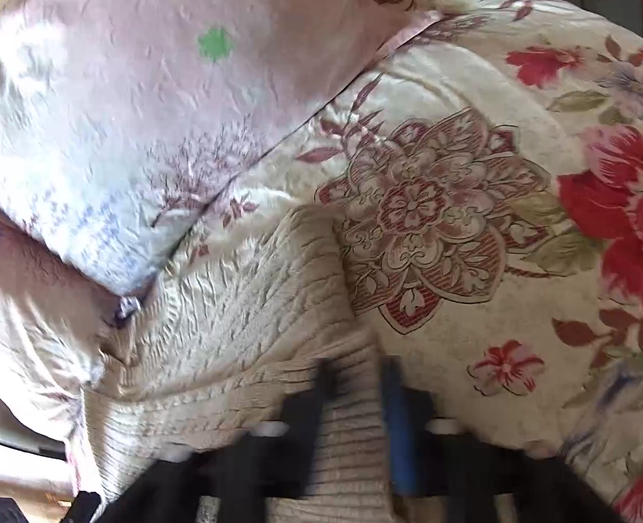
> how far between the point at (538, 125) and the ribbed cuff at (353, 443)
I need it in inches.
approx. 7 inches
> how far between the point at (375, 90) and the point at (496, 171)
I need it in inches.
approx. 5 inches
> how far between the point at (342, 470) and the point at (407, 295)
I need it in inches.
approx. 3 inches
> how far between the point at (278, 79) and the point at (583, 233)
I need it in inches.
approx. 8 inches
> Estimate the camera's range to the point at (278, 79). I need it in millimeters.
approx. 204 millimeters
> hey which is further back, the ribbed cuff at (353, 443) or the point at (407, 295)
the point at (407, 295)
